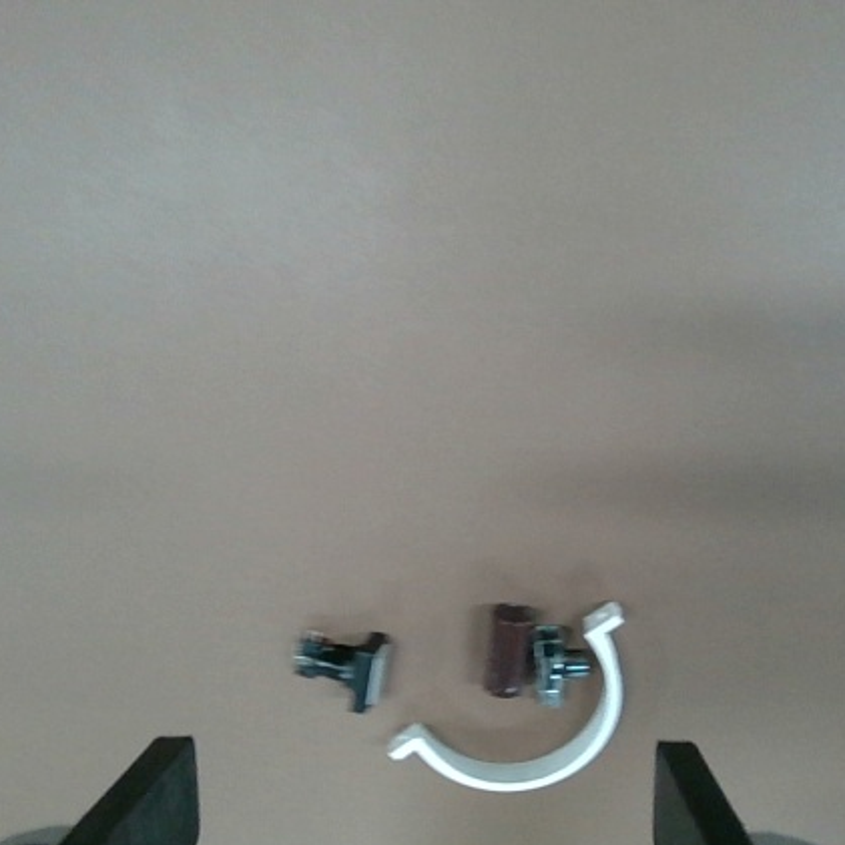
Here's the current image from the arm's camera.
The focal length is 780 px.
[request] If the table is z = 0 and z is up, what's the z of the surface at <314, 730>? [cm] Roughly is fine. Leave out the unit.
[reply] 0
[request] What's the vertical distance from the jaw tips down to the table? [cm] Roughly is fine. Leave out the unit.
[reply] 37
